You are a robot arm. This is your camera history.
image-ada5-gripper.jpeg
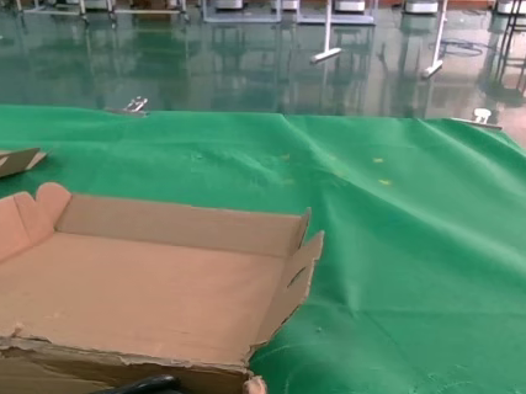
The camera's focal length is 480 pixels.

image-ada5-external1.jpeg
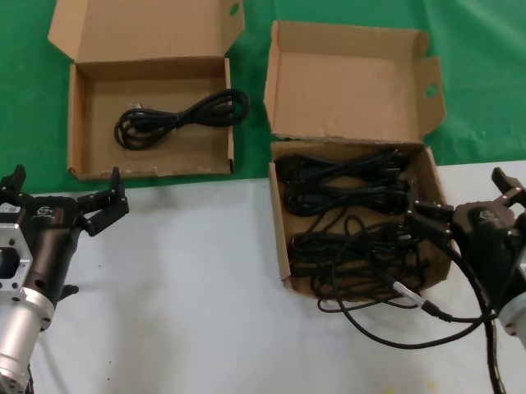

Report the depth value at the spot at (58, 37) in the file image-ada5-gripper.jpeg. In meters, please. 4.27
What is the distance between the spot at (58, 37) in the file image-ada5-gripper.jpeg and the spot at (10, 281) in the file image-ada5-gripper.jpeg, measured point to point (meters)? 4.48
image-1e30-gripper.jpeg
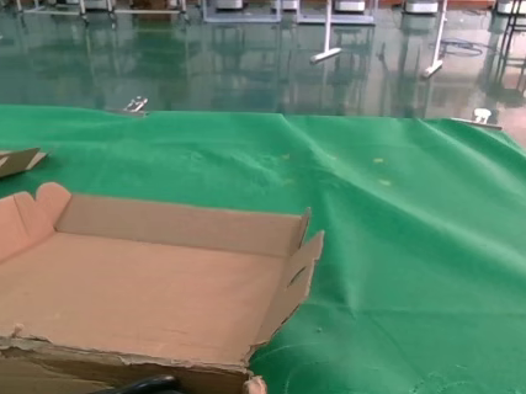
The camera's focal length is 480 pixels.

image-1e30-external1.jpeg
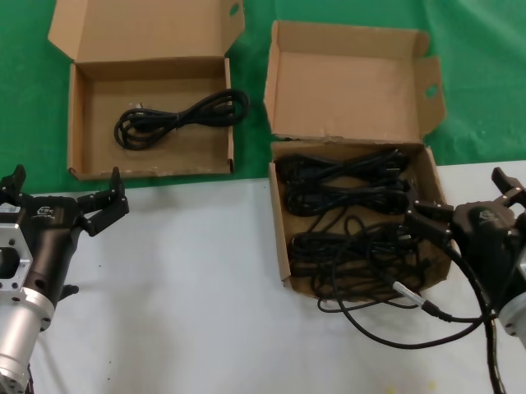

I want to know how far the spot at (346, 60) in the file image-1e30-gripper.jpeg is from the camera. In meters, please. 3.59
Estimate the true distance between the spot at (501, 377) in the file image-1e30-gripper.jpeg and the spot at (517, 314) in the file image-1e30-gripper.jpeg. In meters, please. 0.07
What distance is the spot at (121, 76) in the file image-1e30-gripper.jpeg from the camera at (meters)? 3.34
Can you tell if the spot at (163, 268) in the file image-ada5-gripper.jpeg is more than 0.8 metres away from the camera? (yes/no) No
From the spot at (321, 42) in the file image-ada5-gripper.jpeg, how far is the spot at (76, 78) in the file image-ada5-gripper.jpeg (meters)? 1.92
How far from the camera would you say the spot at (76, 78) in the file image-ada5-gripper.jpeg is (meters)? 3.35
